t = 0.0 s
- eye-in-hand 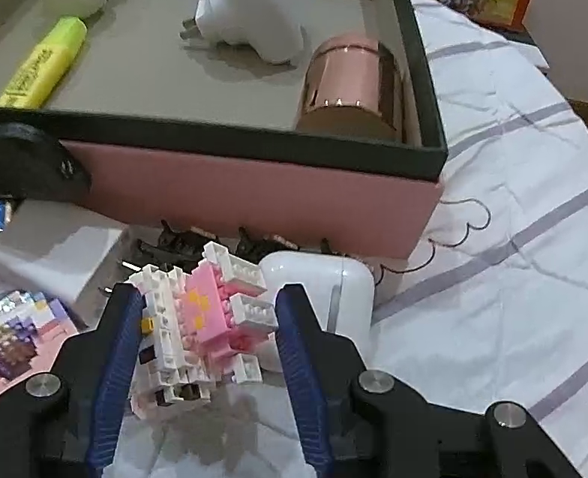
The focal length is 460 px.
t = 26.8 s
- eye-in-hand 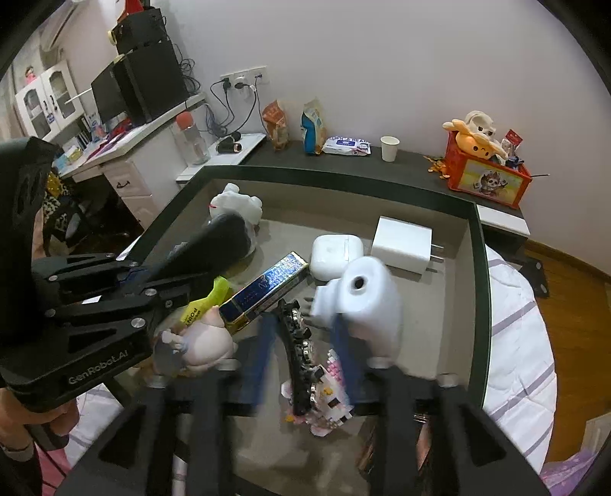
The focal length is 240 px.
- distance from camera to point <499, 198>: 61 centimeters
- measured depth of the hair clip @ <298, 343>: 14 centimeters
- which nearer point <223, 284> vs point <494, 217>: point <223, 284>
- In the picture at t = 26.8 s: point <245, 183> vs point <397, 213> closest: point <397, 213>
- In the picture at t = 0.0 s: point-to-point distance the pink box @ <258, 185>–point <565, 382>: 15 centimeters
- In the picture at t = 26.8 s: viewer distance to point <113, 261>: 13 centimeters
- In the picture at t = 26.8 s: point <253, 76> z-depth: 78 centimeters
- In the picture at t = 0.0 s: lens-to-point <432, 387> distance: 16 centimeters
